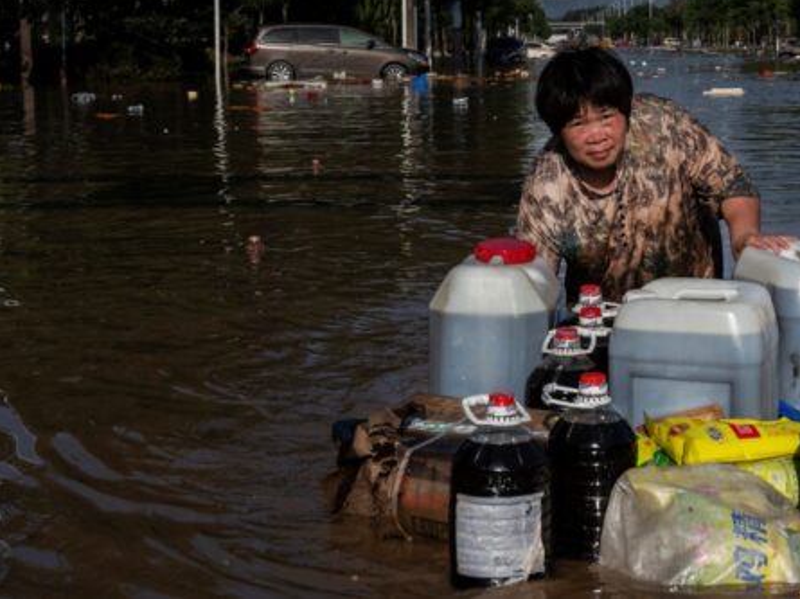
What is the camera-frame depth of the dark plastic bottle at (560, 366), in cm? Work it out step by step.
Edge pixels: (523, 402), (590, 337)
True span across the view: about 26.1 cm
Span in the image = sqrt((590 - 523)^2 + (402 - 337)^2) = 93 px
Focal length: about 1690 px
Depth = focal length * true span / span in the image = 1690 * 26.1 / 93 = 474.3 cm
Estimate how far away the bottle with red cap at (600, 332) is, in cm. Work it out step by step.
Edge pixels: (594, 304), (594, 370)
True span across the view: about 19.0 cm
Span in the image = 370 - 304 = 66 px
Depth = focal length * true span / span in the image = 1690 * 19.0 / 66 = 486.5 cm
